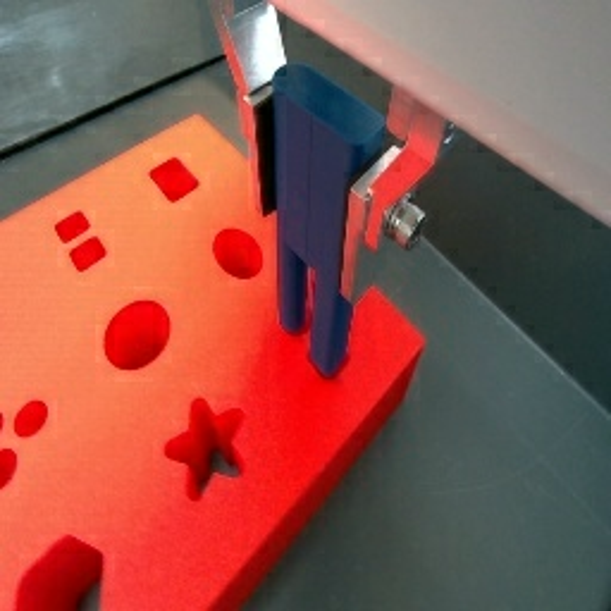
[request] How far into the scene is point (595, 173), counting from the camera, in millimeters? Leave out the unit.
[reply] 58
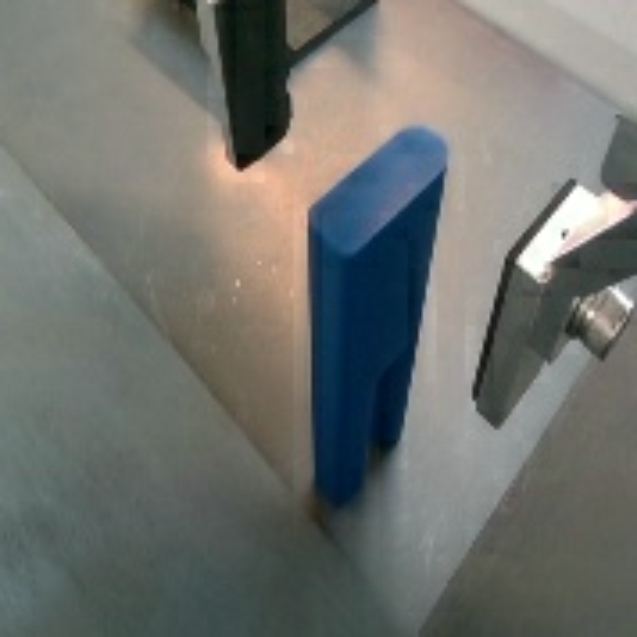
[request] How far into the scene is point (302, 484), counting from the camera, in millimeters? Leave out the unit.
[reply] 205
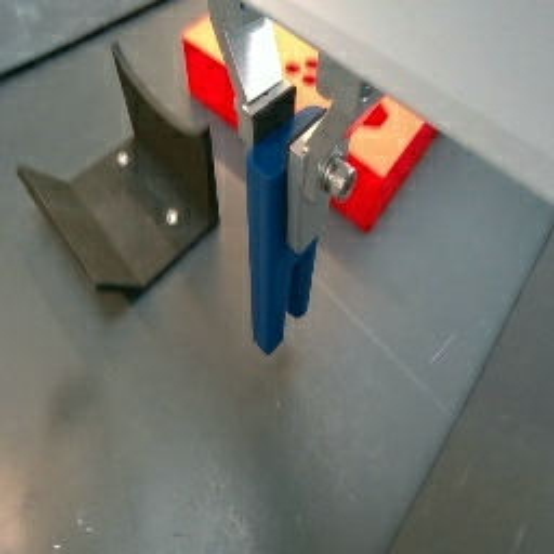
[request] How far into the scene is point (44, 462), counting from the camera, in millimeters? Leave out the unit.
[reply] 206
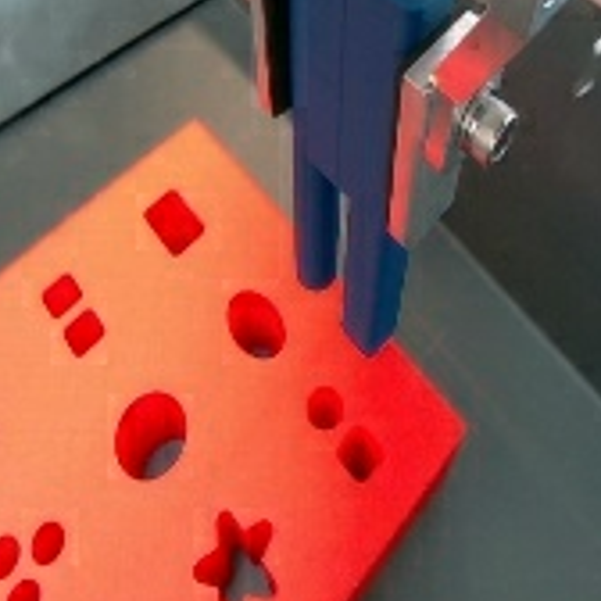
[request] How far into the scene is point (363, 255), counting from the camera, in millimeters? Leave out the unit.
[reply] 162
